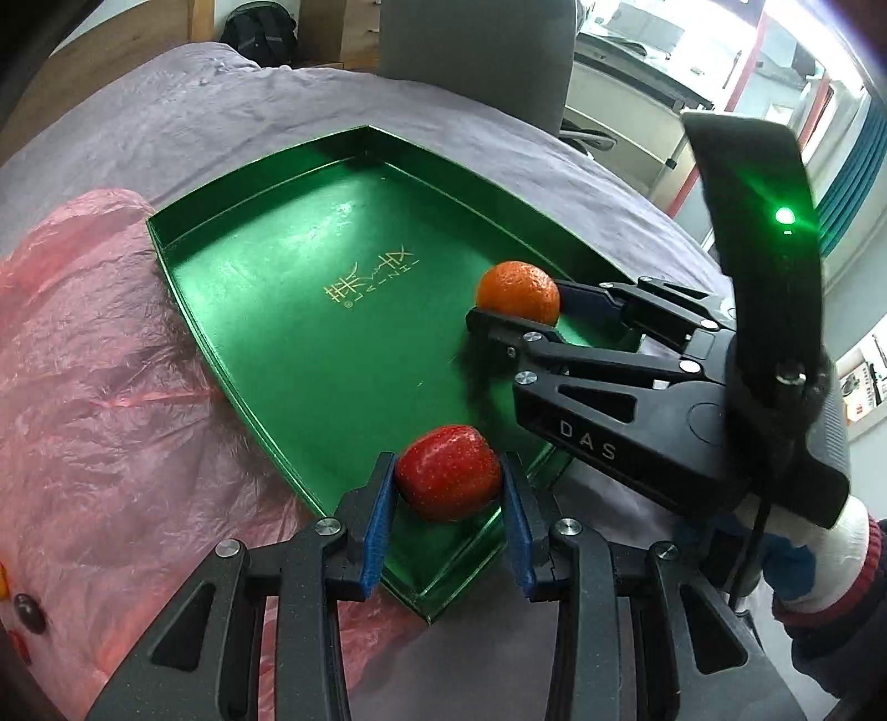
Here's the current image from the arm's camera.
Is it false that the orange @ x=519, y=292 is closer to the camera than the red strawberry @ x=449, y=472?
Yes

Suppose we store range-from-camera for the orange @ x=519, y=292 and the red strawberry @ x=449, y=472. Which gets the minimum of the two ranges, the red strawberry @ x=449, y=472 or the orange @ x=519, y=292?
The red strawberry

If the robot was trying to centre the green tray @ x=266, y=289, did its aim overshoot to the left?
No

